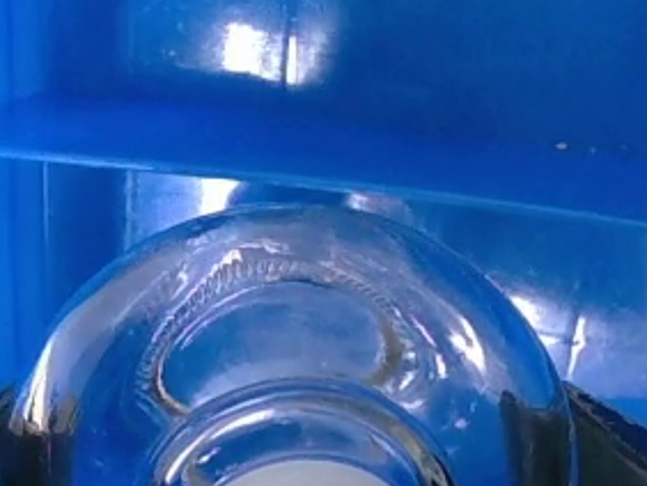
Camera distance of the surface at (90, 331), in centimetres? Leave out the unit.
Answer: 12
Which of these is closer to the viewer: the surface at (24, 92) or the surface at (170, 370)?
Answer: surface at (170, 370)
how far apart the surface at (24, 92) and the surface at (515, 200)
Measure in centimetres. Leave out the unit.
Answer: 11
distance from camera to the surface at (200, 276), in centimetres? Leave out the unit.
Answer: 12
